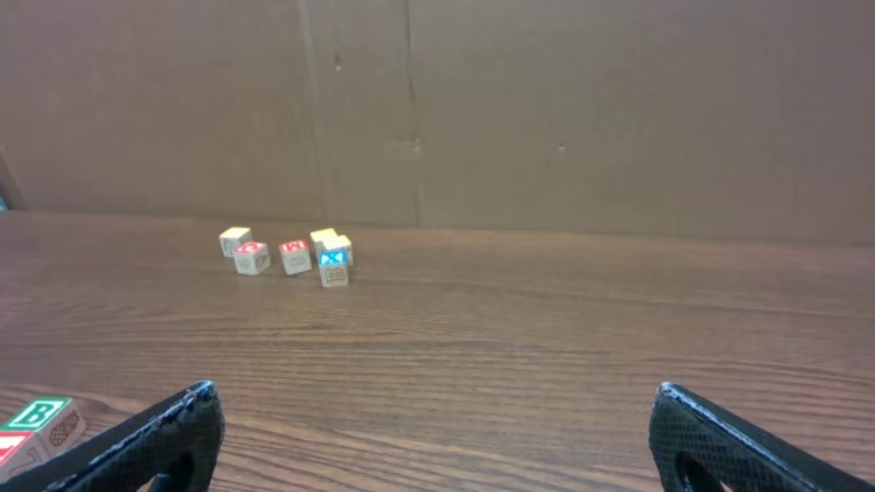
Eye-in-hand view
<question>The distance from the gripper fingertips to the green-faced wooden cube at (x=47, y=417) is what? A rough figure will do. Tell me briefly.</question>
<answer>Roughly 14 inches.</answer>
